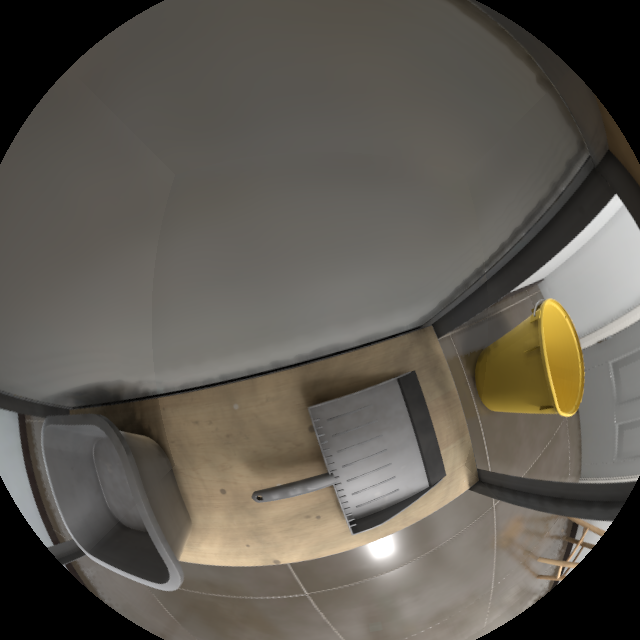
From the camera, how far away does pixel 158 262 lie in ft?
0.293

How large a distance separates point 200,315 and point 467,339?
2.139ft

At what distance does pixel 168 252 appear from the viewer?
8.7cm

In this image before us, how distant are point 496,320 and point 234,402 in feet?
2.636

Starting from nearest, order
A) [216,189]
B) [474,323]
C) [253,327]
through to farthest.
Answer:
1. [216,189]
2. [253,327]
3. [474,323]

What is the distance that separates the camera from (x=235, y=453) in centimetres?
30.3

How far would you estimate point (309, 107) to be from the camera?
0.048 m

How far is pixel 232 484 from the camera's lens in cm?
27.8

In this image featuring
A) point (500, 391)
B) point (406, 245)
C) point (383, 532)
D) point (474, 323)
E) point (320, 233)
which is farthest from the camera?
point (474, 323)

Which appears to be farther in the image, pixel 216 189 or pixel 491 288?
pixel 491 288

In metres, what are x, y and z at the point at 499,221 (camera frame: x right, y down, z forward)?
(0.173, -0.095, 0.140)

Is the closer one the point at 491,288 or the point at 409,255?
the point at 409,255

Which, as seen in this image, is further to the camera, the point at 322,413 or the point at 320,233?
the point at 322,413

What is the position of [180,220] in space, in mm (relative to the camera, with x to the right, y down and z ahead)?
(-62, -44, 74)

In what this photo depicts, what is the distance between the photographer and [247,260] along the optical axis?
11.6 cm

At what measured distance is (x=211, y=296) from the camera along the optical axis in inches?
5.34

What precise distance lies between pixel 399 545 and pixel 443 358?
19.85 inches

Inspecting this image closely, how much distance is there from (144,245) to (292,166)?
3.11 inches

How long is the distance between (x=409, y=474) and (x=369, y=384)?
0.197m

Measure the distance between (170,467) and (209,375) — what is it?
212mm

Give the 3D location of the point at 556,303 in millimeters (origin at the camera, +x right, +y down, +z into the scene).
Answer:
(597, -42, 300)

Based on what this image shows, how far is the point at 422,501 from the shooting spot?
27.8 cm

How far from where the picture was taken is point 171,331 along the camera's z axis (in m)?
0.157
